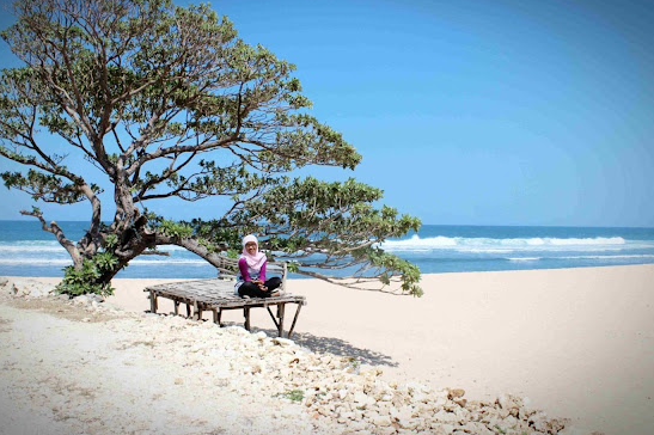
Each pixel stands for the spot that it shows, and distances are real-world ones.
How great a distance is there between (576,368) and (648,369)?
3.64 feet

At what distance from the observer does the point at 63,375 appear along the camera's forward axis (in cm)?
518

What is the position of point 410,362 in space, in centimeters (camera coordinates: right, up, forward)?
(149, -259, 964)

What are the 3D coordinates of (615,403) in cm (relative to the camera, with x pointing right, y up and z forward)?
(396, -255, 749)

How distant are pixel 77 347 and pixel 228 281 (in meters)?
3.99

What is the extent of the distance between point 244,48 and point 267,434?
21.8ft

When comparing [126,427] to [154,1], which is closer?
[126,427]

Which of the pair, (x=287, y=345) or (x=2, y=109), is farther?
(x=2, y=109)

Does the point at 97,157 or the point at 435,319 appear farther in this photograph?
the point at 435,319

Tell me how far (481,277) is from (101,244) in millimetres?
14546

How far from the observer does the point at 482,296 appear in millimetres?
16374

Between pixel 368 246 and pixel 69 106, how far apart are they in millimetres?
6170

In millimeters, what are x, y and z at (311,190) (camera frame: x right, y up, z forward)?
(-274, 473, 9453)

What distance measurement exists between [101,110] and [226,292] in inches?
182

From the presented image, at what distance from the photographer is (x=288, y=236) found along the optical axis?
10072 millimetres

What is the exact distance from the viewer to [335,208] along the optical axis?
9417 mm

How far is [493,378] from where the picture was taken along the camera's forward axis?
8794 mm

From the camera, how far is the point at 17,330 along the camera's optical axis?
21.7ft

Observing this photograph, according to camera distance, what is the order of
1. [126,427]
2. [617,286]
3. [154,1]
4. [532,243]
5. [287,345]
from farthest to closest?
[532,243] > [617,286] > [154,1] > [287,345] > [126,427]

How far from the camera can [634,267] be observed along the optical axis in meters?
23.9

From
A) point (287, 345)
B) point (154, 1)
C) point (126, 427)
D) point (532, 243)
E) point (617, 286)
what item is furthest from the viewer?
point (532, 243)

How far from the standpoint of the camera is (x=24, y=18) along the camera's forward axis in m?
8.37

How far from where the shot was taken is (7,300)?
8.62 metres
